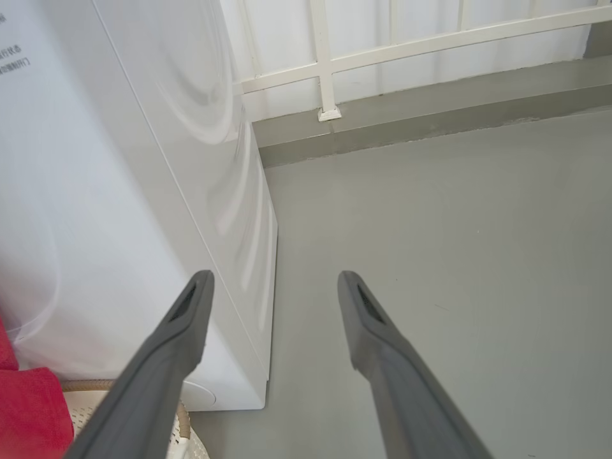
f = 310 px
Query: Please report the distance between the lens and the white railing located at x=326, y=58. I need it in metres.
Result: 1.051 metres.
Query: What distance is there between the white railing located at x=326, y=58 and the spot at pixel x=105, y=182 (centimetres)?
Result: 101.4 centimetres.
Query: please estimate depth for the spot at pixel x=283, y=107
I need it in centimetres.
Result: 121.8 centimetres.
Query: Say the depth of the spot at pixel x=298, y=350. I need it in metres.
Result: 0.525 metres.
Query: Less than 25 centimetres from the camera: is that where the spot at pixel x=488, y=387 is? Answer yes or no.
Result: No.
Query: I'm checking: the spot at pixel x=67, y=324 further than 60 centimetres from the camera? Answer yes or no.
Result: No.
